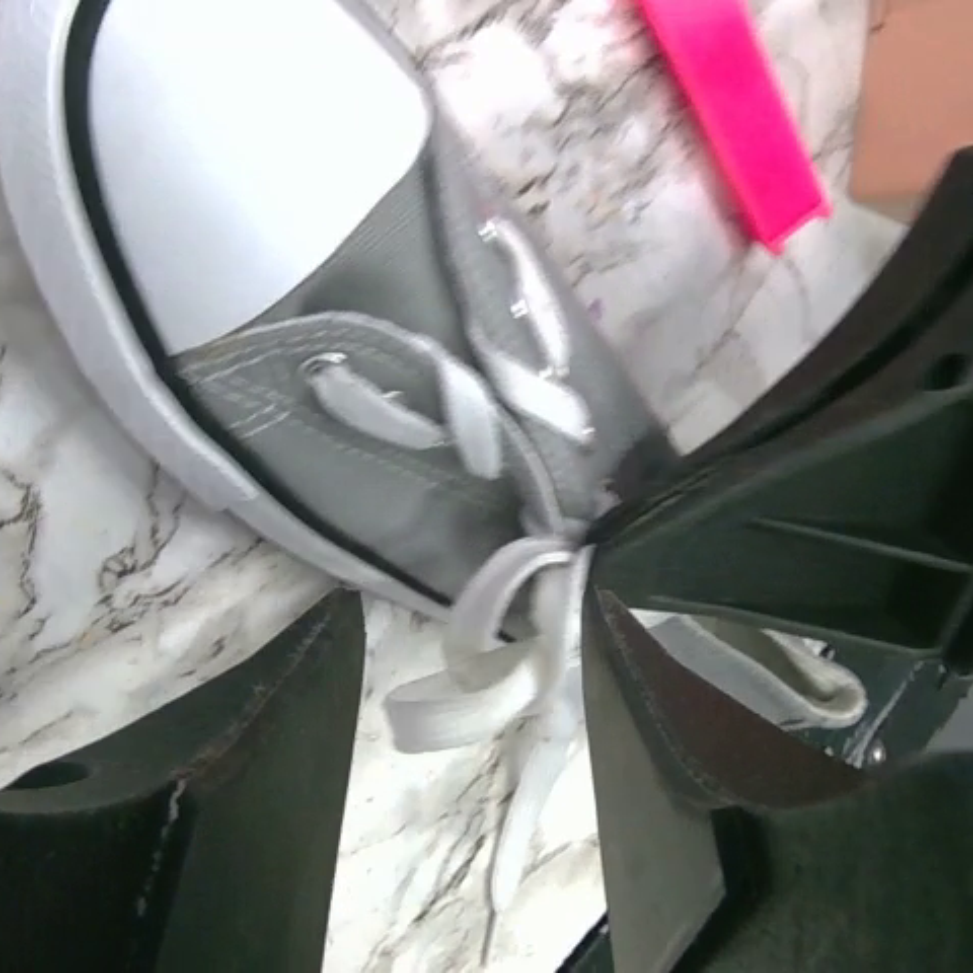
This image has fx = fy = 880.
Q: Of the statements the pink bar at pixel (716, 59) is nearer or the grey sneaker at pixel (341, 349) is nearer, regarding closeness to the lens, which one is an error?
A: the pink bar is nearer
Q: If the picture were mirrored vertically, on which side of the pink bar at pixel (716, 59) would the grey sneaker at pixel (341, 349) show up, right or left?
A: left
Q: Suppose the pink bar at pixel (716, 59) stays put and the grey sneaker at pixel (341, 349) is blown toward it. Would the grey sneaker at pixel (341, 349) drift to the right in the photo?
A: yes
